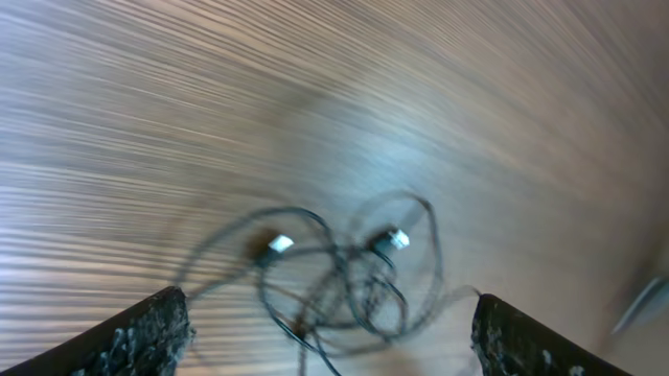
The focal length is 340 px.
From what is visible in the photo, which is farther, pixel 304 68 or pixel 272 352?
pixel 272 352

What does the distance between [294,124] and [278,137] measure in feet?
0.043

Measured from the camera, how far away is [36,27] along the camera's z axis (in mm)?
150

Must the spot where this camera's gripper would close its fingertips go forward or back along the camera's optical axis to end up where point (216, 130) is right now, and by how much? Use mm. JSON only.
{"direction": "forward", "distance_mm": 106}

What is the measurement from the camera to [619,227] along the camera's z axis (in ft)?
1.726

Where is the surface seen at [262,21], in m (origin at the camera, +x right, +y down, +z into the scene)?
(-0.041, -0.096, 0.193)

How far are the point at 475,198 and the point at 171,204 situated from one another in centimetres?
27.2

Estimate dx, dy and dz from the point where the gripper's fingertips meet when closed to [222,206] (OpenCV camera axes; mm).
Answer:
(-72, -23, 123)

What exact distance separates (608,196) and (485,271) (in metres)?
0.244

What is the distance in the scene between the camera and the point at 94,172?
7.06 inches

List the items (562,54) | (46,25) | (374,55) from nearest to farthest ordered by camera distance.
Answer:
(46,25)
(374,55)
(562,54)

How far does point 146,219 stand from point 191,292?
62 millimetres

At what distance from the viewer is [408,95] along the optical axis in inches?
10.13

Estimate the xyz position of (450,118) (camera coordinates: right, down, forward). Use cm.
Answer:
(9.6, -5.9, 28.5)

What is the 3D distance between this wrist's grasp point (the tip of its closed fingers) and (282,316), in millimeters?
196

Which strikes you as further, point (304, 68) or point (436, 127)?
point (436, 127)

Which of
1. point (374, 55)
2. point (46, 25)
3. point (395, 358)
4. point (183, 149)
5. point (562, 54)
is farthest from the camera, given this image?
point (395, 358)

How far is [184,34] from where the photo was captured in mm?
177

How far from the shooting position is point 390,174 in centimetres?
27.5

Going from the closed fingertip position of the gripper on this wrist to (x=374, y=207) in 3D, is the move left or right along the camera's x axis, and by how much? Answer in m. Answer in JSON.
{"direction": "right", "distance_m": 0.033}

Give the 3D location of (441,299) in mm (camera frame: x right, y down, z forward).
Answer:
(116, 120, 368)

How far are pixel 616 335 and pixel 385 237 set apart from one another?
0.736 meters

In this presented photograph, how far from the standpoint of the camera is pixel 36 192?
0.559 feet

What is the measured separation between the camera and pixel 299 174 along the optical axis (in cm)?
23.7

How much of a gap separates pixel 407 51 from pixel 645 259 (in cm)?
70.0

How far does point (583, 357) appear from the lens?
6.0cm

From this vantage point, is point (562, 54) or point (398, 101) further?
point (562, 54)
